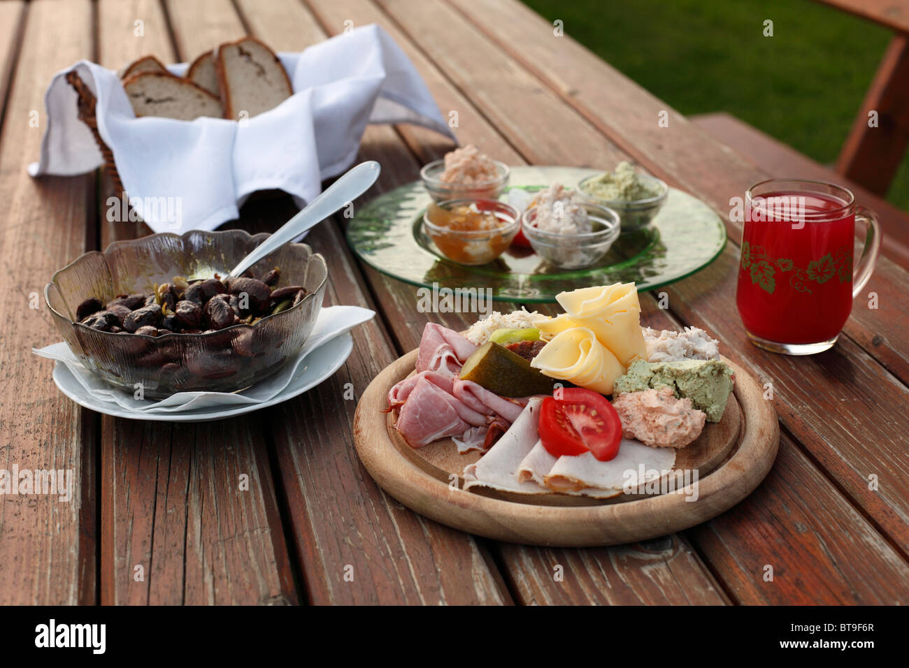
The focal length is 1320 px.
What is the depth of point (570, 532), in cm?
71.2
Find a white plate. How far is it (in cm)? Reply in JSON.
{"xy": [296, 386], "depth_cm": 82.1}
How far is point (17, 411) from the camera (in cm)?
84.2
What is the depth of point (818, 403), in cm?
83.4
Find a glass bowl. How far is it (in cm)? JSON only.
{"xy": [184, 350], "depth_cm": 77.8}
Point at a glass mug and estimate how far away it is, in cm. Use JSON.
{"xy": [800, 263], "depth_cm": 85.5}
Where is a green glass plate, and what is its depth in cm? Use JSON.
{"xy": [527, 270], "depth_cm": 101.0}
